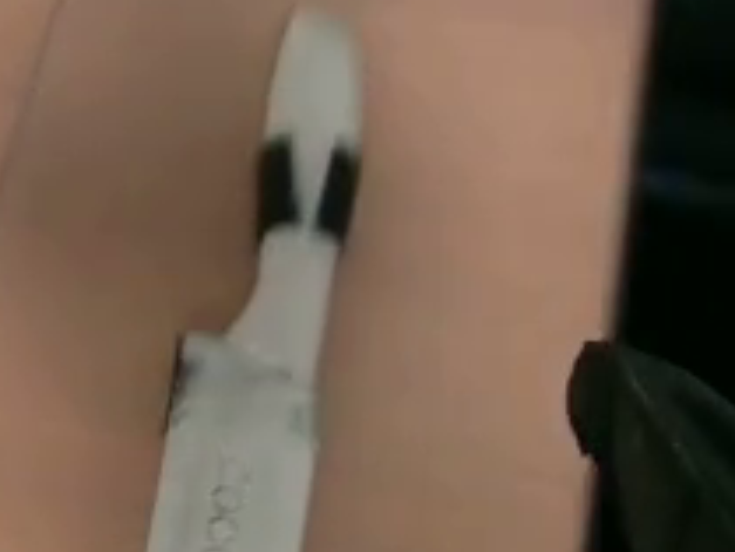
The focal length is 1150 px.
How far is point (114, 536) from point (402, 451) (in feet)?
0.300

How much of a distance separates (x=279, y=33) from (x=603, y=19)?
111mm

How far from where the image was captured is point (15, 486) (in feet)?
1.088

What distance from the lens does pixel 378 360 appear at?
373mm

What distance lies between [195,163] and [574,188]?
0.124m

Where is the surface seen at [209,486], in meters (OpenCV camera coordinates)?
(-0.045, 0.061, 0.332)

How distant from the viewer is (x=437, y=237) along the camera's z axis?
15.54 inches

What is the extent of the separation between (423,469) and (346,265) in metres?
0.070

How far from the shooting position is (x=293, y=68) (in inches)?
15.50

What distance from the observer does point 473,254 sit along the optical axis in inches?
15.54

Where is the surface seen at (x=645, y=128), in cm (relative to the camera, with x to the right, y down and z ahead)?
(8.7, -4.7, 42.5)

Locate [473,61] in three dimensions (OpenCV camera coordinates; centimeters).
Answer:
(3.3, -7.2, 42.6)

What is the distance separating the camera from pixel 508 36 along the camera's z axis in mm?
433

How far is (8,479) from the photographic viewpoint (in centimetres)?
33.2

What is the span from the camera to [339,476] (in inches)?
13.96

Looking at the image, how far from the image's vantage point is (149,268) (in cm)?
37.0

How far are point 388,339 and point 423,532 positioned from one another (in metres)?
0.062

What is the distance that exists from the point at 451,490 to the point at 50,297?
13.7 cm
